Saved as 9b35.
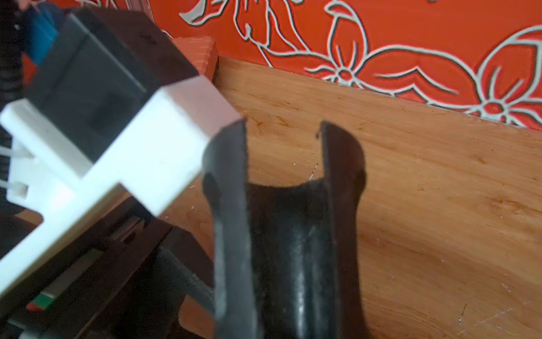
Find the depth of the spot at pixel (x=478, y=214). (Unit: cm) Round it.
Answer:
Close to 33 cm.
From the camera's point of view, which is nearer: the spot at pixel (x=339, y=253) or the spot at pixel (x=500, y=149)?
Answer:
The spot at pixel (x=339, y=253) sits closer.
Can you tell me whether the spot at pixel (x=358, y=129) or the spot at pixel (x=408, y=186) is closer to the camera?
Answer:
the spot at pixel (x=408, y=186)
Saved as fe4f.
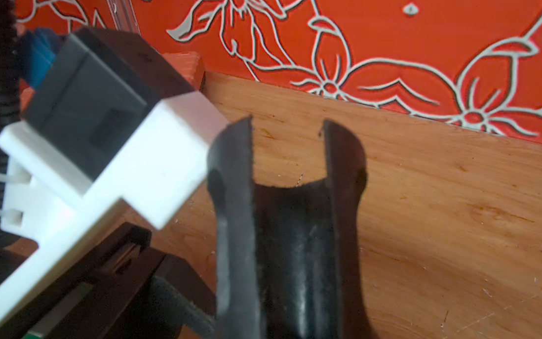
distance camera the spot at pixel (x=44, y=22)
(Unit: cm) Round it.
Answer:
Somewhere near 67 cm.
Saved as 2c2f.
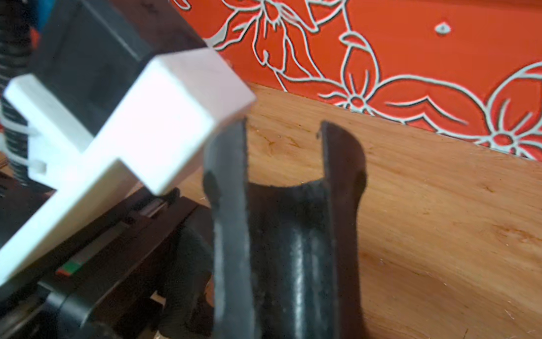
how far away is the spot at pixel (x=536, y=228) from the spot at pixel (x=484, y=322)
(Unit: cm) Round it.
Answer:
That's roughly 14 cm.
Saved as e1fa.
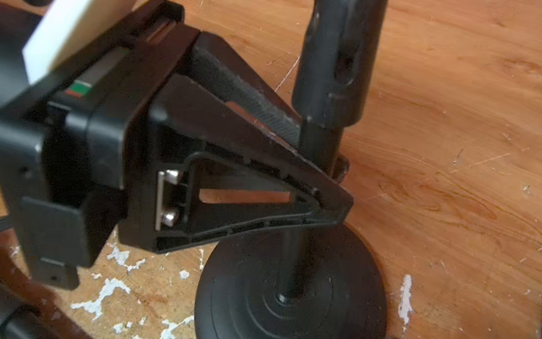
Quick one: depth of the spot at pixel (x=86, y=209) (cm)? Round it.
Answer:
About 10 cm.
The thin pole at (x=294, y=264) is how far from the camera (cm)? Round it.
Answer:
Roughly 17 cm from the viewpoint.
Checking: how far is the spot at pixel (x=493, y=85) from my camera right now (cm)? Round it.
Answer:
Close to 30 cm.
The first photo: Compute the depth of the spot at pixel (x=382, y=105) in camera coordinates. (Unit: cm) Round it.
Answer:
About 50 cm from the camera.
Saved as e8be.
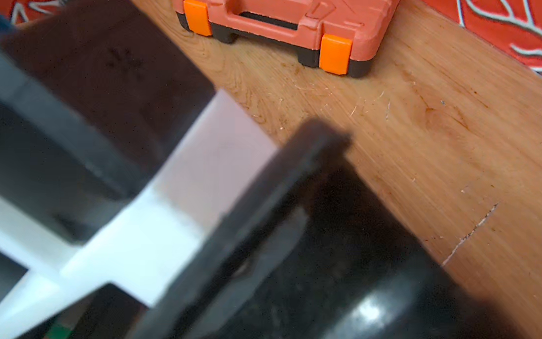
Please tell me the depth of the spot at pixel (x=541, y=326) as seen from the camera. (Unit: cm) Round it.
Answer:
Estimated at 23 cm.
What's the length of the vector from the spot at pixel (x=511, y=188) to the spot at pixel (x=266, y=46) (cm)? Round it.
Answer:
That's roughly 32 cm.
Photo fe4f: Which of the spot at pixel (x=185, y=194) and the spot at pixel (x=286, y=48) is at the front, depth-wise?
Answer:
The spot at pixel (x=185, y=194), it seems.
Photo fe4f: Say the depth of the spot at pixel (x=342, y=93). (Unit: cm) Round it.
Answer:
Estimated at 58 cm.
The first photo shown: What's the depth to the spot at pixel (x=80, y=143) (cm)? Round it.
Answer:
That's 10 cm.
